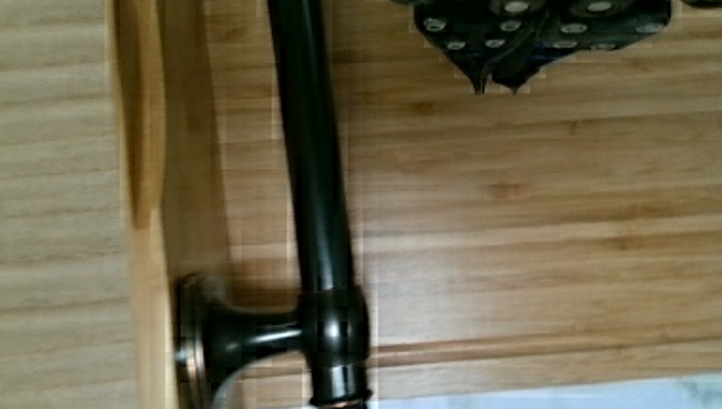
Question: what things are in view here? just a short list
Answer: dark metal handle, light wood surface with a raised edge, black gripper fingers

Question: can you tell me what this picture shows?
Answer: a close-up of a dark, shiny bar handle mounted on the edge of a light wooden tray or box, with black gripper fingers poking in at the top.

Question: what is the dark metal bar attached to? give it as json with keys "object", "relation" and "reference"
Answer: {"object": "dark metal bar", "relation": "attached to", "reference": "raised wooden edge"}

Question: So how far away from us is the surface at (x=65, y=94) in this picture in millimeters? A rough figure will do. Number only.
Answer: 293

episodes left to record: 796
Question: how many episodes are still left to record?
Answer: there are 796 episodes left to record.

Question: Where along the depth axis is the handle at pixel (x=314, y=162), counting from the camera in millimeters? A rough figure will do. Number only.
Answer: 234

